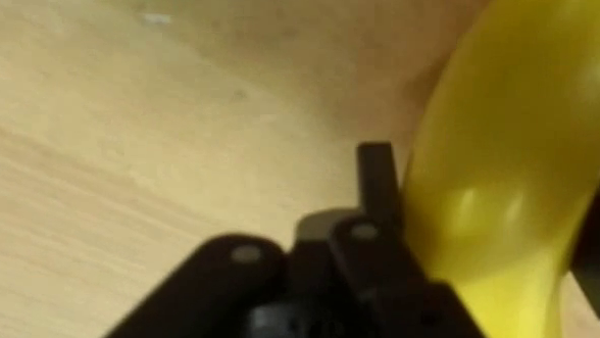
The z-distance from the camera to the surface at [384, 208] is 0.135 m.
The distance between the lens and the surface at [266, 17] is 0.156 m.
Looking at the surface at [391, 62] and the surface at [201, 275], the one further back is the surface at [391, 62].
